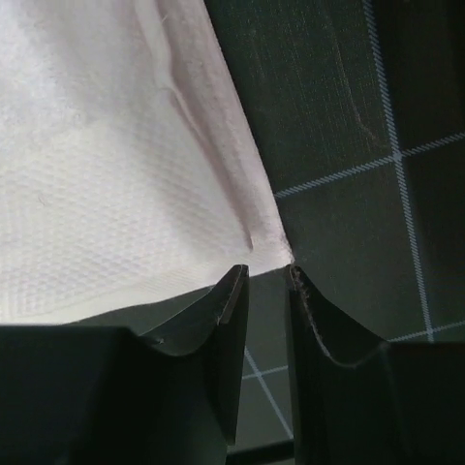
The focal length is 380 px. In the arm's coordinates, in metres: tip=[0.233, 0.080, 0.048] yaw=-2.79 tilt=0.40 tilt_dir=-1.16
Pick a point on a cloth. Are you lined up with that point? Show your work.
Cloth: pixel (116, 189)
Going straight down, the gripper lands at: (268, 232)
Offset right in the image ≈ -0.069 m
Offset up in the image ≈ 0.022 m
Image right, in the arm's axes = (cos(yaw), sin(yaw)) = (cos(-2.79), sin(-2.79)) = (-0.939, -0.344)
Image up, in the arm's axes = (-sin(yaw), cos(yaw)) = (0.344, -0.939)
Move = offset right × image right + offset up × image up = -0.069 × (-0.939, -0.344) + 0.022 × (0.344, -0.939) = (0.072, 0.003) m
New position = tip + move = (0.233, 0.080) + (0.072, 0.003) = (0.305, 0.083) m
Distance to move = √(0.072² + 0.003²) = 0.072 m
Lined up (within 0.02 m)? 0.072 ≥ 0.02, so no
